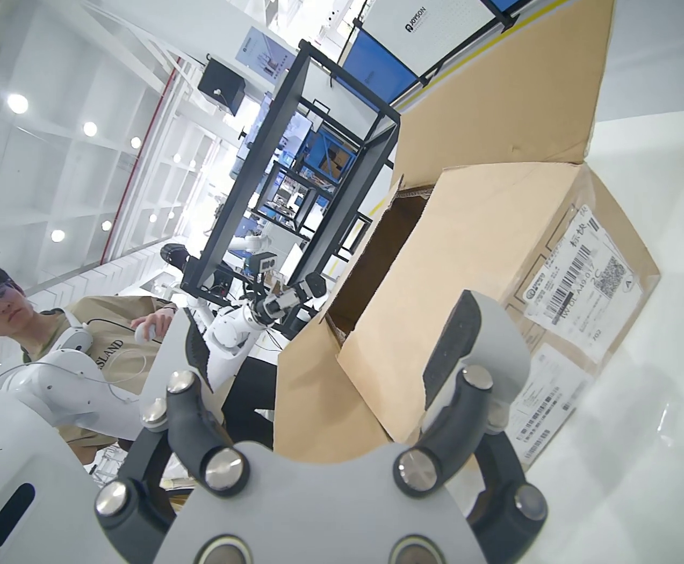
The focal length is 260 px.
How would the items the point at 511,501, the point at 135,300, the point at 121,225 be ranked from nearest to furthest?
the point at 511,501 → the point at 135,300 → the point at 121,225

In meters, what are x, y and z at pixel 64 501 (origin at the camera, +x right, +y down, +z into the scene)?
(-0.331, 0.262, 0.261)

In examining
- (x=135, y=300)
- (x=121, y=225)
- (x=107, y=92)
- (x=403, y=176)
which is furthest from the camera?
(x=121, y=225)

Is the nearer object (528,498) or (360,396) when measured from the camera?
(528,498)

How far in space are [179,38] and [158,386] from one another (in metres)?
4.840

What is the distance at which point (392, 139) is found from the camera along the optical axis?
0.796m

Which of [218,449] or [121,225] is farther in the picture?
[121,225]

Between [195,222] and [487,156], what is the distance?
249.89 inches

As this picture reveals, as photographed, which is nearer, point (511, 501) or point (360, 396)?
point (511, 501)

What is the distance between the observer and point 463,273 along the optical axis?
20.0 centimetres

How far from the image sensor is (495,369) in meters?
0.077

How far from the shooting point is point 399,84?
10.272ft

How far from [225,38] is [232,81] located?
0.513 meters

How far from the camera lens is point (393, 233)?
1.457ft

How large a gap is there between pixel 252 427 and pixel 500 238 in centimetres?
96.3

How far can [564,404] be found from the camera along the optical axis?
23.3 centimetres

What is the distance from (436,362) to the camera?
8.9cm

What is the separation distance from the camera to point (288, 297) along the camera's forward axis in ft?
1.790

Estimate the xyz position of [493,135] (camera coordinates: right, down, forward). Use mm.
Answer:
(134, -129, 227)

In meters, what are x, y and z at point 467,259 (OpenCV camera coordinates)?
(0.096, -0.015, 0.202)

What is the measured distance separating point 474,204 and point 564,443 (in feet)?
0.764

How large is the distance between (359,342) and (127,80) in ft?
18.585

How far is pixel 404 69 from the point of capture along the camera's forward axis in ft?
9.468
